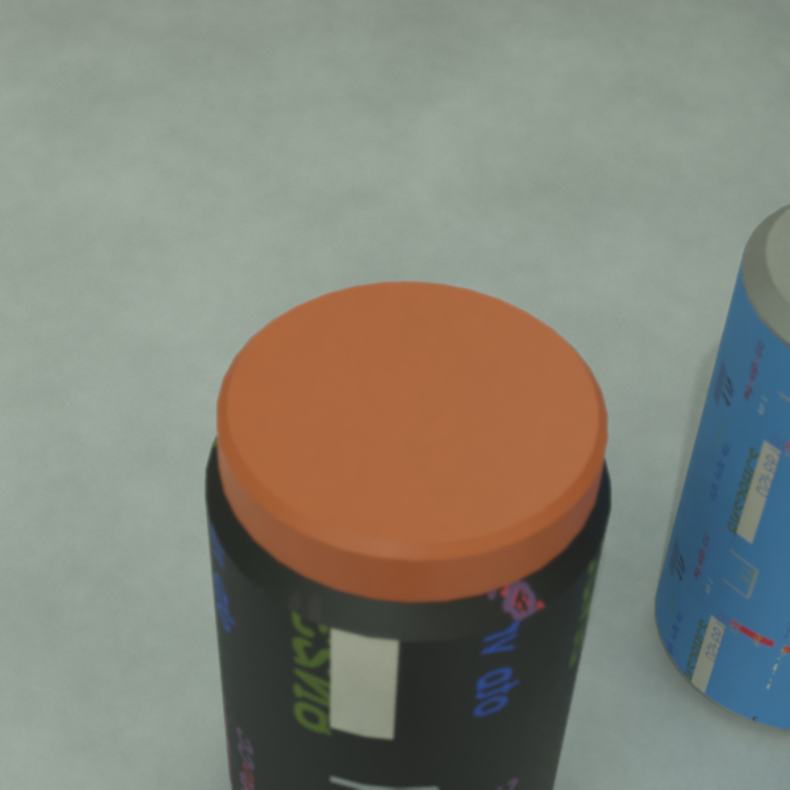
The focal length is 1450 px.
**Question:** Compare the jar at (x=404, y=542) with the point at (x=610, y=633): which one is closer to the camera? Reply in plain English.
**Answer:** It's the jar at (x=404, y=542).

**Question:** What's the distance to the point at (x=787, y=167) from the camera position? In cm, please. Reply in plain English.
**Answer:** 53 centimetres from the camera.

**Question:** What depth would a depth sensor at the camera report for the point at (x=359, y=408)? In cm, please. Reply in plain English.
**Answer:** Approximately 26 centimetres.

**Question:** Work out how far the point at (x=583, y=655) is from the camera's viewpoint. In cm, please. Reply in plain English.
**Answer:** I'd estimate 37 centimetres.

**Question:** How far off is the jar at (x=404, y=542) from the point at (x=610, y=633)? In cm, please. Reply in plain English.
**Answer:** Roughly 16 centimetres in a straight line.

